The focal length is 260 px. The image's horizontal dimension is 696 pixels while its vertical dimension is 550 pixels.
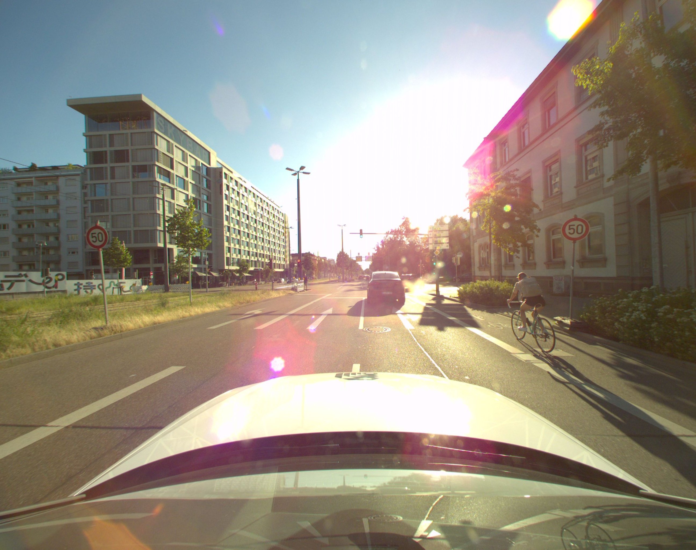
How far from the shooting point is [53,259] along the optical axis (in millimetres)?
55112

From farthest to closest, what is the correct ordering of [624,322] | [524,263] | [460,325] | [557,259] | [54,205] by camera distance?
[54,205] > [524,263] > [557,259] > [460,325] > [624,322]

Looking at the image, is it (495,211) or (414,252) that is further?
(414,252)

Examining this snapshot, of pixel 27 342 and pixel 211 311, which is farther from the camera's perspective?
pixel 211 311

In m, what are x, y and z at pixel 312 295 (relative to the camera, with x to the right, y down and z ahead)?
(-3.13, 1.71, 20.16)

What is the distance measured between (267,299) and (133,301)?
38.6 ft

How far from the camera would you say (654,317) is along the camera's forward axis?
4911 millimetres

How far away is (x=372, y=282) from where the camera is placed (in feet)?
43.3

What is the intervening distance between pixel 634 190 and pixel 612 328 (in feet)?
27.7

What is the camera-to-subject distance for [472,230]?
83.9 ft

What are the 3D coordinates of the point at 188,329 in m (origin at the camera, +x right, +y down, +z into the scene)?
(-4.88, 1.64, 7.71)

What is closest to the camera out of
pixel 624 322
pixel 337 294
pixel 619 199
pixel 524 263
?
pixel 624 322

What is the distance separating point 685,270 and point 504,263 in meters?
11.2

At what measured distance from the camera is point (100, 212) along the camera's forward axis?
50141 millimetres

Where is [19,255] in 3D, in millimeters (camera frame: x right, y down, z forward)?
(-72884, -3945, 56929)

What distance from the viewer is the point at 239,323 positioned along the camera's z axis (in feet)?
27.8

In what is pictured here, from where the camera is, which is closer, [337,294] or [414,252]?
[337,294]

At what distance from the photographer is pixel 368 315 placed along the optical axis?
9.72 meters

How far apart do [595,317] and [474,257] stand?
795 inches

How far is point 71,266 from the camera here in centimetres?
5552

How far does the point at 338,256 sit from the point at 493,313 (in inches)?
2109

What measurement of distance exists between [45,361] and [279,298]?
44.2 ft

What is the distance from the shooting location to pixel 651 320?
16.1 feet
